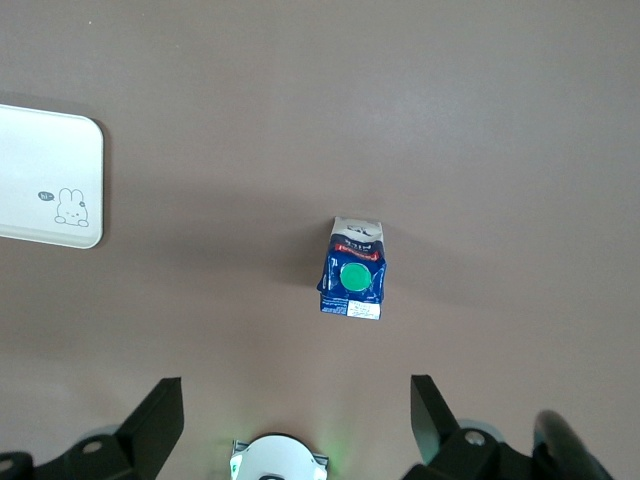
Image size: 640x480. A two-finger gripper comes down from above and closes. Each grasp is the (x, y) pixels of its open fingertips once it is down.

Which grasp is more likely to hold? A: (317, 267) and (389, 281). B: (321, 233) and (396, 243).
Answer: A

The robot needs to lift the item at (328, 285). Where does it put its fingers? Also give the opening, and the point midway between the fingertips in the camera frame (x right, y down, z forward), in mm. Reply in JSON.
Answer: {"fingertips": [[315, 271], [389, 283]], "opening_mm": 90, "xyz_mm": [36, 43, 469]}

